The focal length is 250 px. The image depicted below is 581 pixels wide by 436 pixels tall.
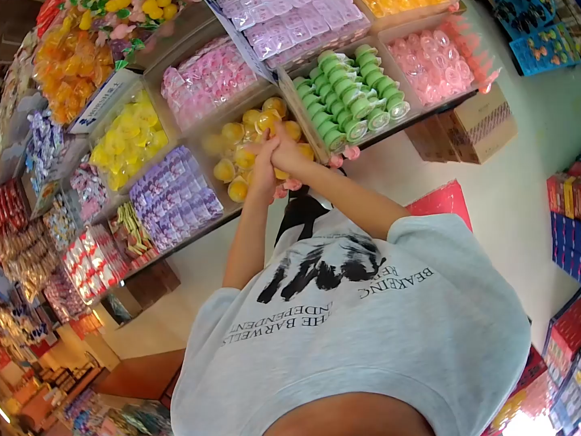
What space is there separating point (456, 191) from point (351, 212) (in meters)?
1.34

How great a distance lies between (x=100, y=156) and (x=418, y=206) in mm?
1606

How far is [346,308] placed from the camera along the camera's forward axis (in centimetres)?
22.4

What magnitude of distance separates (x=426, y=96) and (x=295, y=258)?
614 millimetres

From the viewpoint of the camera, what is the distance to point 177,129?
0.61 metres

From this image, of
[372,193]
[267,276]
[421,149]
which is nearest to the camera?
[267,276]

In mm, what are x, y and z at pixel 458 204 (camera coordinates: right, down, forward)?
(1113, -90, 1370)

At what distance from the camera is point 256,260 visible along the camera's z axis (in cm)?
48.1

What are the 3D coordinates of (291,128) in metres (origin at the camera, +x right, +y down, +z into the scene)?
(0.004, -0.233, 0.623)

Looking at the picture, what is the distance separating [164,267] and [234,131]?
50.63 inches

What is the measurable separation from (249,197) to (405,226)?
27.9 cm

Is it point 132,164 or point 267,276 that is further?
point 132,164

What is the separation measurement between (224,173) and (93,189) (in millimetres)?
562

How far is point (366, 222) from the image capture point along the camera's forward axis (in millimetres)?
439

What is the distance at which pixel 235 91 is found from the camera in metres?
0.56

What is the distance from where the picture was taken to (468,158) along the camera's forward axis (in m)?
0.83

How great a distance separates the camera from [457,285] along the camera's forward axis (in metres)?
0.20

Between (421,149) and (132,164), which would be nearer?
(132,164)

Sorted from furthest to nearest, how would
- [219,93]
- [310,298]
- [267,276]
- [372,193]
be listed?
1. [219,93]
2. [372,193]
3. [267,276]
4. [310,298]

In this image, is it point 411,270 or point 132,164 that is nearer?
point 411,270

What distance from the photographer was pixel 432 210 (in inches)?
54.06

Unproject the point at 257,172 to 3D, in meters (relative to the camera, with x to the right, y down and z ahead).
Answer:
(-0.061, -0.085, 0.456)

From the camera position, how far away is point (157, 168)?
0.67m
